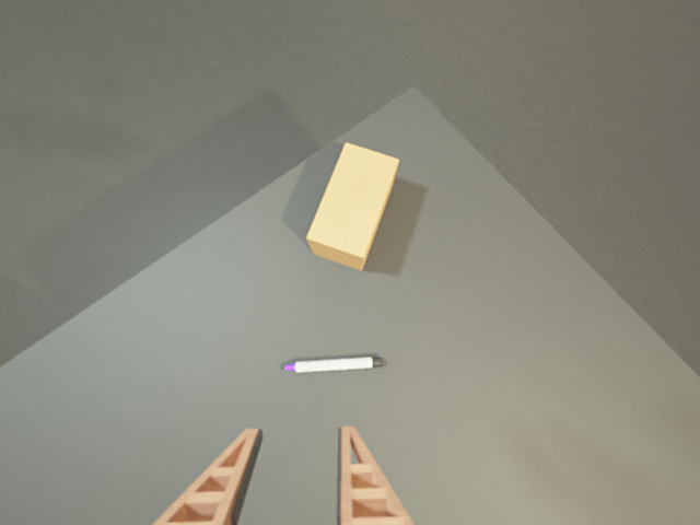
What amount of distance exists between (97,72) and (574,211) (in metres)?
2.307

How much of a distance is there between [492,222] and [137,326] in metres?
0.462

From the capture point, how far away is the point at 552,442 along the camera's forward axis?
355mm

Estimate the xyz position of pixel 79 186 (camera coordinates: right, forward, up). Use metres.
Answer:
(-1.192, 1.405, 0.335)

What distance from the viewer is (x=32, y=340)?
1249 mm

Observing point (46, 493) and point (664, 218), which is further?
point (664, 218)

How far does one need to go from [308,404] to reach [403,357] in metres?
0.121

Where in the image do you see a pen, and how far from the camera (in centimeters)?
(335,364), 36.4 centimeters

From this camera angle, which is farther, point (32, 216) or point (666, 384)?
point (32, 216)

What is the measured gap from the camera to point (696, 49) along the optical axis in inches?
62.08

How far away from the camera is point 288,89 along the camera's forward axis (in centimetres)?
152.4

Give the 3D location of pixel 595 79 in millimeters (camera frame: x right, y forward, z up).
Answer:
(1182, 1536, 882)

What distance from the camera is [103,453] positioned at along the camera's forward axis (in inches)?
13.88

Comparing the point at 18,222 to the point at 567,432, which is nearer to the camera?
the point at 567,432

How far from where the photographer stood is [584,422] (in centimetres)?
35.9

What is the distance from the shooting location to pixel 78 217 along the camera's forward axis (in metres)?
1.371

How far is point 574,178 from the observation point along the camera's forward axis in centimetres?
141.2

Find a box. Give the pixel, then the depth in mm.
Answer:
(352,206), 350 mm

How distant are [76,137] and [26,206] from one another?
1.211 ft
